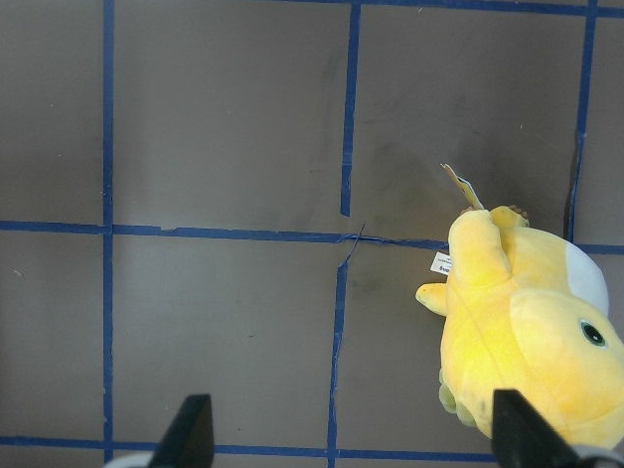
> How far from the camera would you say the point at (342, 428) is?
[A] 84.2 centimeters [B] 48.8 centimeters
[B]
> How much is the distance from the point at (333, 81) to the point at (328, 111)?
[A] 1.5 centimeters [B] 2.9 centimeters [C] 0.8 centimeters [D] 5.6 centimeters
[B]
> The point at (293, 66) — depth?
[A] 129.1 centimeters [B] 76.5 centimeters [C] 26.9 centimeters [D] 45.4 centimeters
[D]
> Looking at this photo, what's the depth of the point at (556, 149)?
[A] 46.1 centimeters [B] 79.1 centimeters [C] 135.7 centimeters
[A]
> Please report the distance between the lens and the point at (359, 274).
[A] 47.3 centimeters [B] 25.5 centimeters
[A]
